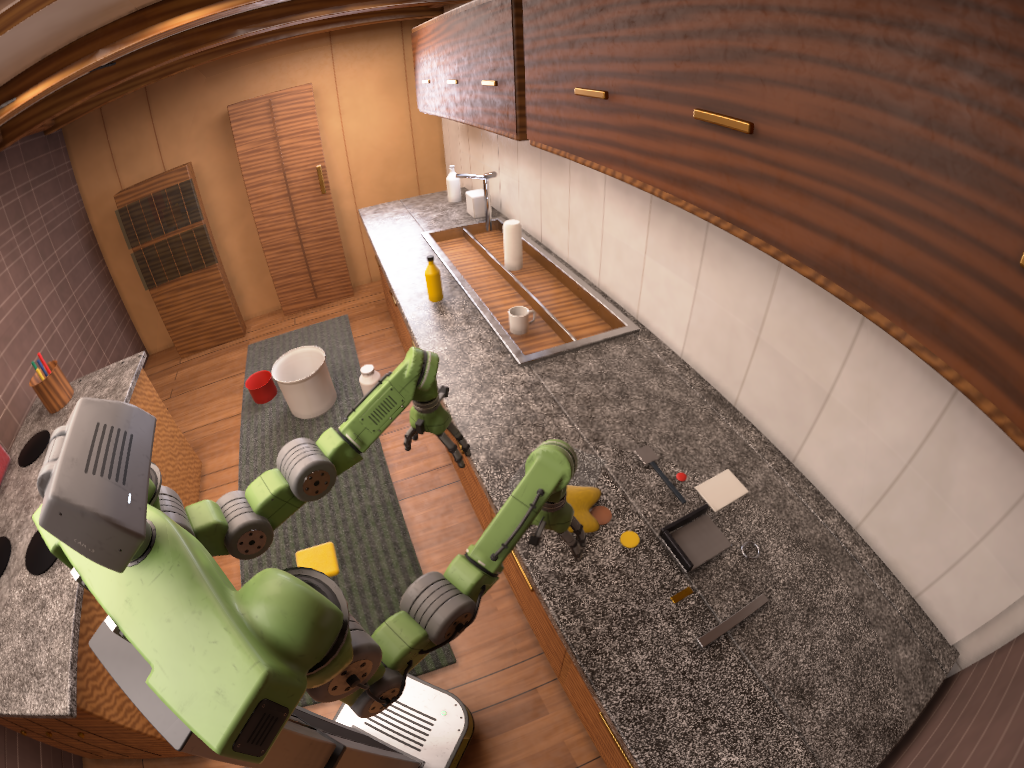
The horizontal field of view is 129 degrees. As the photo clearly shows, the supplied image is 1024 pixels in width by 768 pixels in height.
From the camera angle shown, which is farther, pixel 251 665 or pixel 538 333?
pixel 538 333

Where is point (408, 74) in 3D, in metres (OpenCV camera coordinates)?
(-0.880, -2.631, 3.163)

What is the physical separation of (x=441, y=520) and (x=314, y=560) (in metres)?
0.684

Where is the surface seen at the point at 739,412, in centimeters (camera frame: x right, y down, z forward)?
(78.0, 9.8, 141.8)

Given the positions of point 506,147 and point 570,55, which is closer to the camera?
point 570,55

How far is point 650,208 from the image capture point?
154.0 centimetres

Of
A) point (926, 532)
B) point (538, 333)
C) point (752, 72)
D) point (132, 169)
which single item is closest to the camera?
point (752, 72)

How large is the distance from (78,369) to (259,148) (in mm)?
2216

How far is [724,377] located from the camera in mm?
1453

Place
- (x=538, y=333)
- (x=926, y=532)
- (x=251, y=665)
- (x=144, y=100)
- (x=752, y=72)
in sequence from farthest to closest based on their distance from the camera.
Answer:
1. (x=144, y=100)
2. (x=538, y=333)
3. (x=926, y=532)
4. (x=752, y=72)
5. (x=251, y=665)

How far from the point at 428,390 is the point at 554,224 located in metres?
1.652

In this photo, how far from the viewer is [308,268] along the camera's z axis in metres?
3.666

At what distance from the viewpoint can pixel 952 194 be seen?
0.382 m

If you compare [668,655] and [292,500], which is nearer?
[292,500]

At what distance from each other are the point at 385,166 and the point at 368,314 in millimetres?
1345

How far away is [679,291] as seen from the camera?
60.94 inches

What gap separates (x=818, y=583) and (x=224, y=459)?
10.282ft

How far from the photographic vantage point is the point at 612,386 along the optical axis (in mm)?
1546

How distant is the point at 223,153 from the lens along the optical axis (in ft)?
9.498

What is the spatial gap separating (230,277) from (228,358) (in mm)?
795

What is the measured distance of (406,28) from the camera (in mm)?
2891

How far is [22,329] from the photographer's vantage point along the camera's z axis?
1.629m

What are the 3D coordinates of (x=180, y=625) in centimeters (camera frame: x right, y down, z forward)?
(-32.5, 23.7, 31.6)
